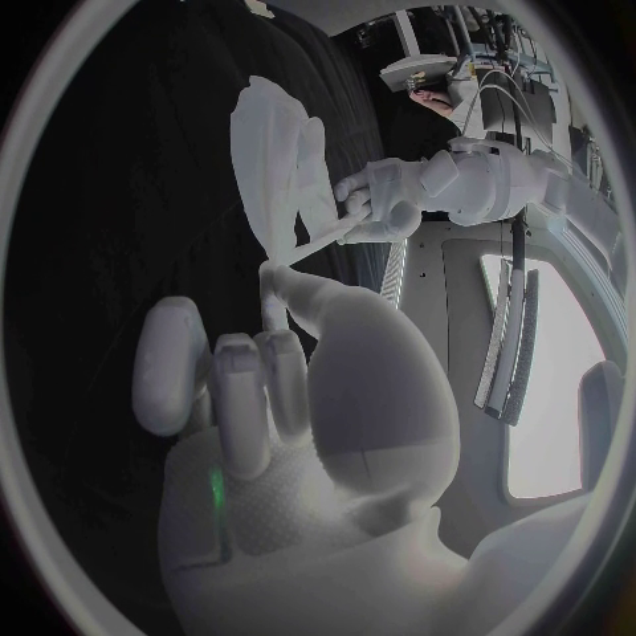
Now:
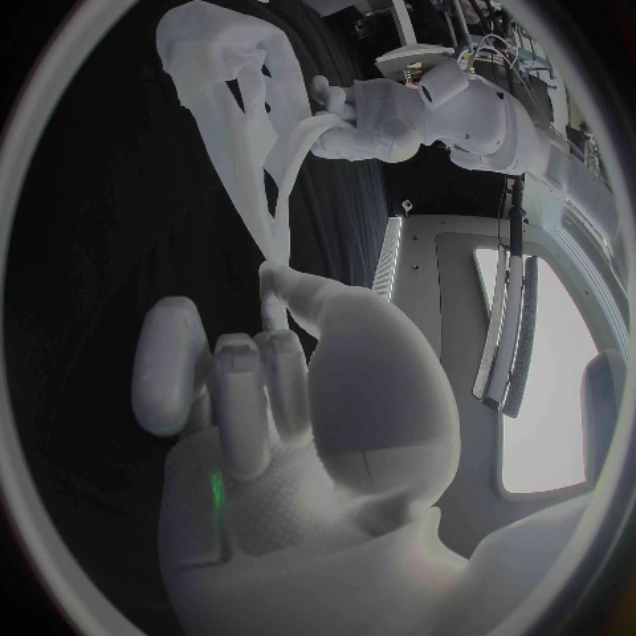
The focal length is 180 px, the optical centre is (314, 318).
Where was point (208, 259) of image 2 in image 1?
[225, 276]
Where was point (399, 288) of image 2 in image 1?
[406, 297]
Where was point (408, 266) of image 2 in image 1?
[415, 275]
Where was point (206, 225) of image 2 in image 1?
[223, 244]
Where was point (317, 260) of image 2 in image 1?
[326, 272]
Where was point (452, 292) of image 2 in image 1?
[458, 299]
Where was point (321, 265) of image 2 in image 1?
[330, 277]
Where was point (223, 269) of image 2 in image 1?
[239, 285]
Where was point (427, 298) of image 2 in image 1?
[433, 306]
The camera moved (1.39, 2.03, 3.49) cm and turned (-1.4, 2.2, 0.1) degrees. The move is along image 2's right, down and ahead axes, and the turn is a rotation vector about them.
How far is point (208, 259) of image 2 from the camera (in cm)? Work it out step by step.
Match in image 1: (225, 276)
Lens distortion: too large to triangulate
Depth by eye: about 42.8 cm
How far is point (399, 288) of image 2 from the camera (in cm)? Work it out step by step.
Match in image 1: (406, 297)
Lens distortion: too large to triangulate
Depth by eye: about 191.1 cm
